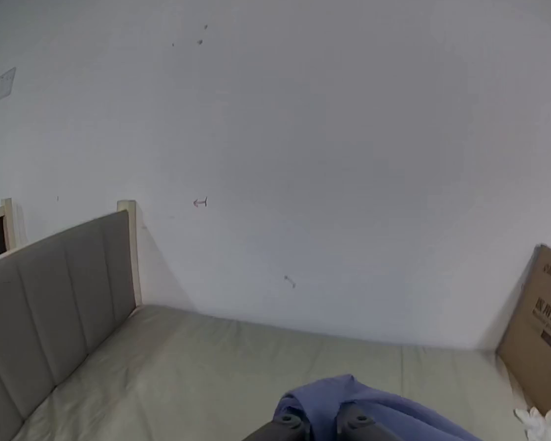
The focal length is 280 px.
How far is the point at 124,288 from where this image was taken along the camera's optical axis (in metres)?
0.906

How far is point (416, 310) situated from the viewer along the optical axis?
87.6 centimetres

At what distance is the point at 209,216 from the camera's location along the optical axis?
939 millimetres

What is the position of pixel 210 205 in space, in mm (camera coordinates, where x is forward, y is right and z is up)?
(932, -218, 55)

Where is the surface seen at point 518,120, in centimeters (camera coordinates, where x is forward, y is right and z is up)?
(69.3, 79.5, 40.9)

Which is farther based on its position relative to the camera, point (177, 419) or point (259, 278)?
point (259, 278)

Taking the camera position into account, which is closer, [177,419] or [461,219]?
[177,419]

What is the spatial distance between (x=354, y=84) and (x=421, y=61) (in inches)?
9.21

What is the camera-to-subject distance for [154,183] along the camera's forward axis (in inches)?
37.28

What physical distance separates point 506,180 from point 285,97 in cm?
78.3

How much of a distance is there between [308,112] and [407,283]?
0.651m

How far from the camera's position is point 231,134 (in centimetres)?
88.0

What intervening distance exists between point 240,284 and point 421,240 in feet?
2.087

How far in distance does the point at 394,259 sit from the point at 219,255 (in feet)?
1.951

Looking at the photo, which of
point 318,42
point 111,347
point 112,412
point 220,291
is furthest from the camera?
point 220,291

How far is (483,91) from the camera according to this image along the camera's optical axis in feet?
2.318

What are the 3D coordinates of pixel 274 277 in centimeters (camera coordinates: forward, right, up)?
(94.0, -0.5, -19.1)

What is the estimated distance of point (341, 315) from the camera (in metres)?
0.924

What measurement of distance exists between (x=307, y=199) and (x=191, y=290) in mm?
539

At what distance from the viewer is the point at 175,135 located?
2.976ft

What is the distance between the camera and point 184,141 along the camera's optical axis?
907mm

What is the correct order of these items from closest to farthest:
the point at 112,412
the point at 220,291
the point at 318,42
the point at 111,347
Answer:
the point at 112,412 → the point at 111,347 → the point at 318,42 → the point at 220,291
